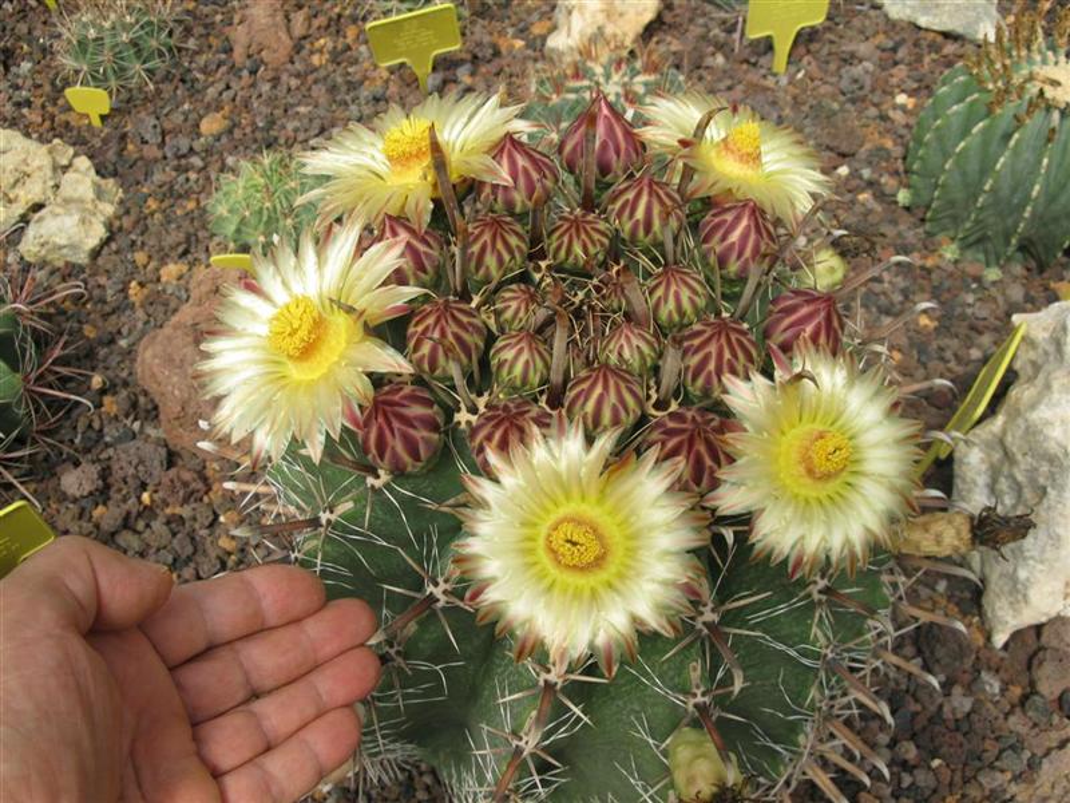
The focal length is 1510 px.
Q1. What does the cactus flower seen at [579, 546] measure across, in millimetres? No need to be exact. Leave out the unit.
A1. 88

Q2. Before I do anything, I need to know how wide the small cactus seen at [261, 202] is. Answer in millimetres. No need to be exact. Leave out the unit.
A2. 68

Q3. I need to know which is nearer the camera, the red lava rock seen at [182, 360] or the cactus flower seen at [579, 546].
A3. cactus flower

